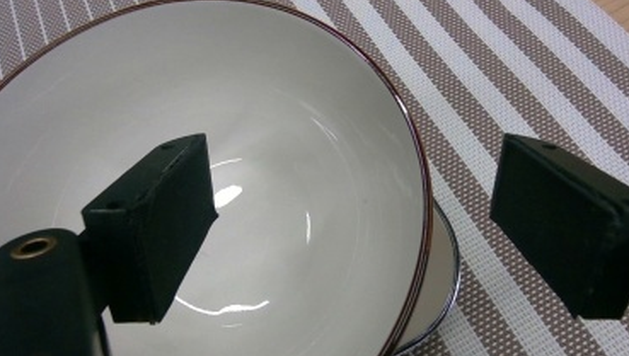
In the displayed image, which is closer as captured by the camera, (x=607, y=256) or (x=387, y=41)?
(x=607, y=256)

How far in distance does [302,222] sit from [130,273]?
0.253 feet

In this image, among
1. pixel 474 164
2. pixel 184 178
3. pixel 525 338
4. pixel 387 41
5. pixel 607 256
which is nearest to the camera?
pixel 607 256

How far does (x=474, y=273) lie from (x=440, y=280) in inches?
1.02

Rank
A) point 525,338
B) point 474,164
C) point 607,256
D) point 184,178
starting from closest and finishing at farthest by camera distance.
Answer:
1. point 607,256
2. point 184,178
3. point 525,338
4. point 474,164

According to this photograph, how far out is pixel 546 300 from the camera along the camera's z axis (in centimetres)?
12.9

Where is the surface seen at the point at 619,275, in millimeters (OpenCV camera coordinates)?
(55, 18, 65)

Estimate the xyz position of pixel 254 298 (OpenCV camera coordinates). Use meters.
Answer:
(-0.021, 0.044, 0.136)

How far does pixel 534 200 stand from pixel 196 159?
7.8 cm

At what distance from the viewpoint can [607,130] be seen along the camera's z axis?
0.487 ft

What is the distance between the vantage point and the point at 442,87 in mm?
163

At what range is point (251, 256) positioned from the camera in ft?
0.464

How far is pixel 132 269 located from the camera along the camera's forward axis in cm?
6.9

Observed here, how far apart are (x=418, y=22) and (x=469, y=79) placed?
4.0cm

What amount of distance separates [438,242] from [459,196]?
0.107 ft

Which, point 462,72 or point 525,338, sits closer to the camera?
point 525,338

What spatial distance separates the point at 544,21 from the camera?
172mm

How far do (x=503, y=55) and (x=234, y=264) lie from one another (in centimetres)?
15.1

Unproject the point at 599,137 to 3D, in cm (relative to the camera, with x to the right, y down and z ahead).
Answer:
(11.9, -1.7, 14.8)

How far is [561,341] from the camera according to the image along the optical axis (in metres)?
0.124

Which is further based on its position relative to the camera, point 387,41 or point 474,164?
point 387,41

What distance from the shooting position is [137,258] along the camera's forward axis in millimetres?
68

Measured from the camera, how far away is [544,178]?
76mm
